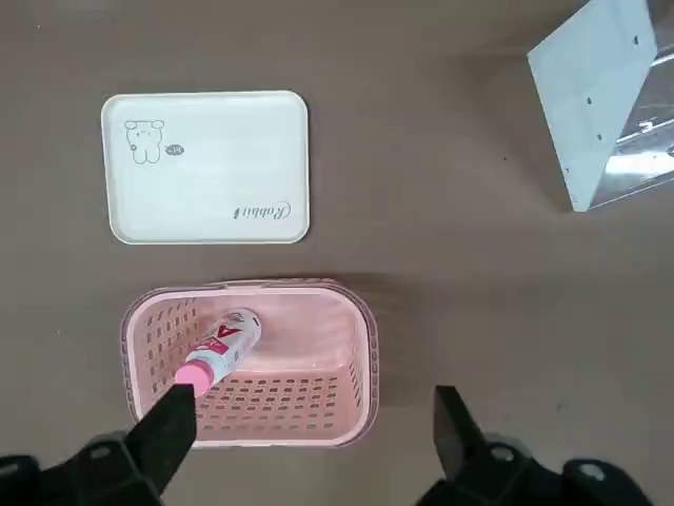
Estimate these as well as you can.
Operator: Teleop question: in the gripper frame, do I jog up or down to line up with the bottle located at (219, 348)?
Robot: down
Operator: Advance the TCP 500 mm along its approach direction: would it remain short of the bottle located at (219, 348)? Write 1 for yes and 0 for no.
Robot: 0
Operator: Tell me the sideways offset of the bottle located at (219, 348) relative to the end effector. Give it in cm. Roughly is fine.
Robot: left by 14 cm
